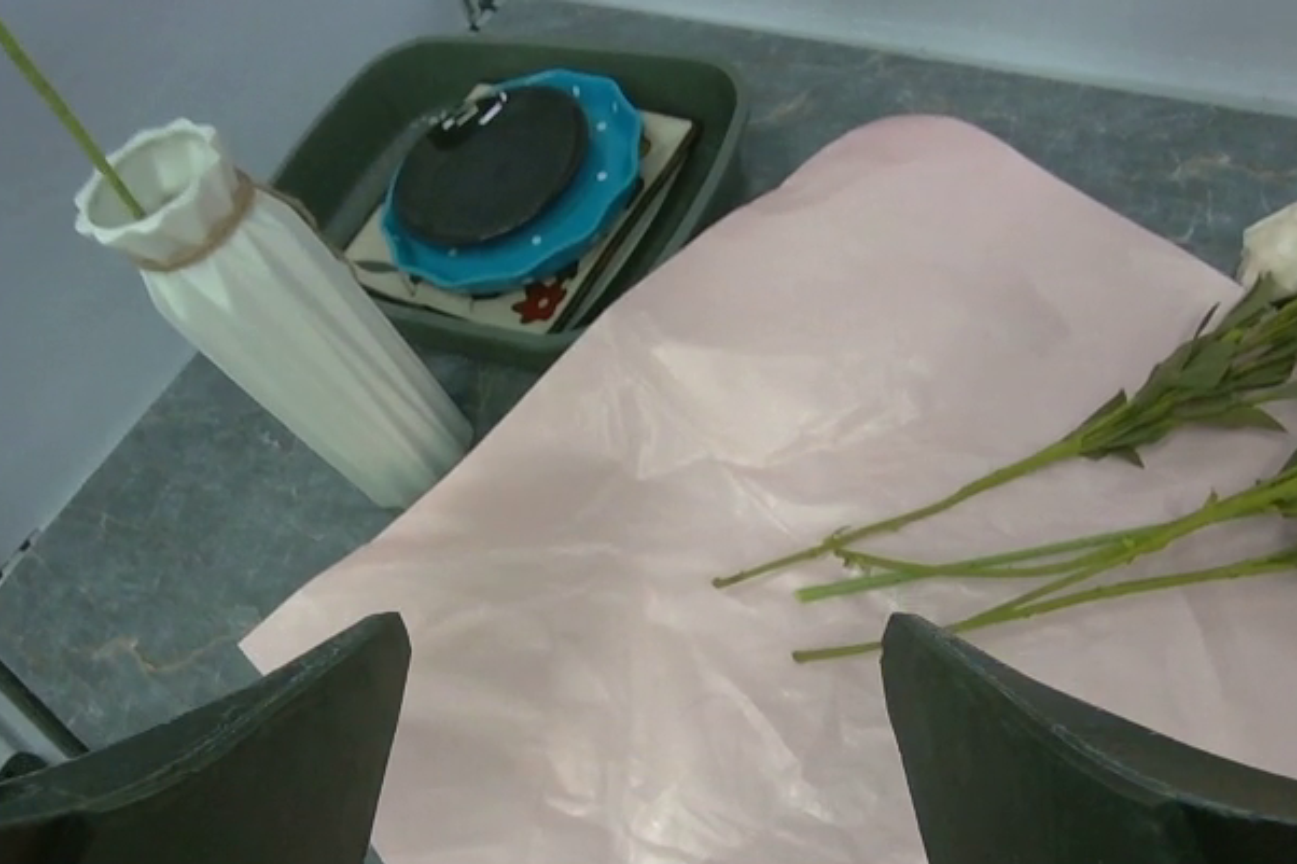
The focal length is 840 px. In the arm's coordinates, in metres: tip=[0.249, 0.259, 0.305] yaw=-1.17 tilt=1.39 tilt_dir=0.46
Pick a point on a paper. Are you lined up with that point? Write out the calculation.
Paper: at (649, 824)
Where the gripper would land if lowered vertically: (812, 855)
Offset right in the picture ≈ -0.078 m
Offset up in the picture ≈ 0.018 m
Picture right, in the arm's axes = (cos(yaw), sin(yaw)) = (cos(-1.17), sin(-1.17)) = (0.390, -0.921)
Picture up, in the arm's axes = (-sin(yaw), cos(yaw)) = (0.921, 0.390)
Move = offset right · picture right + offset up · picture up = -0.078 · (0.390, -0.921) + 0.018 · (0.921, 0.390) = (-0.014, 0.079) m
Goal = tip + move = (0.249, 0.259) + (-0.014, 0.079) = (0.235, 0.338) m
Length of the move = √((-0.014)² + 0.079²) = 0.080 m
Lined up (within 0.02 m)? 0.080 ≥ 0.02, so no
